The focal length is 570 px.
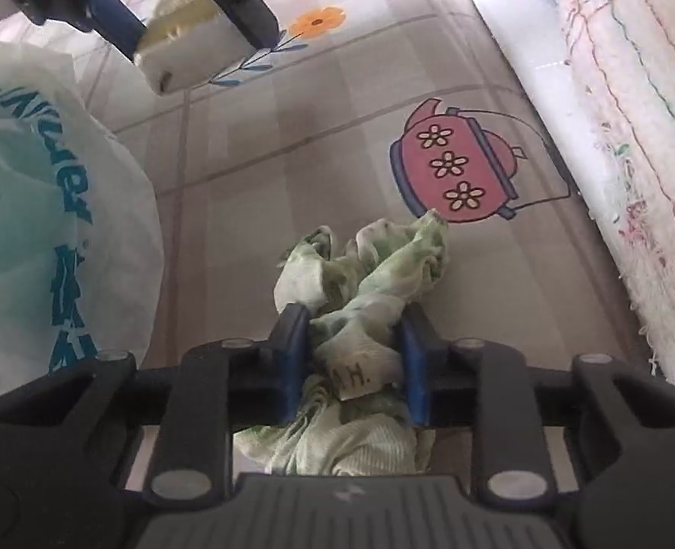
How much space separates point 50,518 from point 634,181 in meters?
0.199

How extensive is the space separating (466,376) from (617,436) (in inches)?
1.41

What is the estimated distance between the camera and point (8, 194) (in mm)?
180

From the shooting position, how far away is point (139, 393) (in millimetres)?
87

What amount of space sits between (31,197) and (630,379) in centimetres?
19.4

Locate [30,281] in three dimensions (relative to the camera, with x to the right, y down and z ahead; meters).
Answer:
(-0.107, 0.006, 0.179)

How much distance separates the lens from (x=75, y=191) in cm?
19.8

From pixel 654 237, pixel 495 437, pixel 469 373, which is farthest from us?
pixel 654 237

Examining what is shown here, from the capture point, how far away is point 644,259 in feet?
0.579

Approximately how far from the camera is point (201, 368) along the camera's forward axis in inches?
3.57

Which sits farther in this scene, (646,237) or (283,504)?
(646,237)

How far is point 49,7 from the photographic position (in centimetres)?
20.0

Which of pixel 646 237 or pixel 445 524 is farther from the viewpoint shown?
pixel 646 237

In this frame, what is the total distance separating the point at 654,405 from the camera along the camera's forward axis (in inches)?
2.97

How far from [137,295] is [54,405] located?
0.468ft

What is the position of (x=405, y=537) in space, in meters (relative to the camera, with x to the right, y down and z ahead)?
(0.007, 0.027, 0.053)

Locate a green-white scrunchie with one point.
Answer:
(365, 288)

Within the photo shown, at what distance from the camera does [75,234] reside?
0.194m
